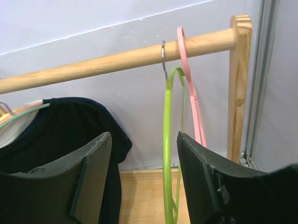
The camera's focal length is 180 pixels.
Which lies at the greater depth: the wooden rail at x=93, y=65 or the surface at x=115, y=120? the surface at x=115, y=120
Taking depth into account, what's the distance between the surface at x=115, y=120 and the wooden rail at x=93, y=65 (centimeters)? around 34 cm
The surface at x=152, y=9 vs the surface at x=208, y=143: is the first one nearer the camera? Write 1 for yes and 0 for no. 1
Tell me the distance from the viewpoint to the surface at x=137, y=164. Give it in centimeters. around 83 cm
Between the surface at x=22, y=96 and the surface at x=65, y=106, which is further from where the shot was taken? the surface at x=22, y=96
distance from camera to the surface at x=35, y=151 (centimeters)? around 42 cm
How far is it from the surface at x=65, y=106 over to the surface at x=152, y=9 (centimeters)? around 33 cm
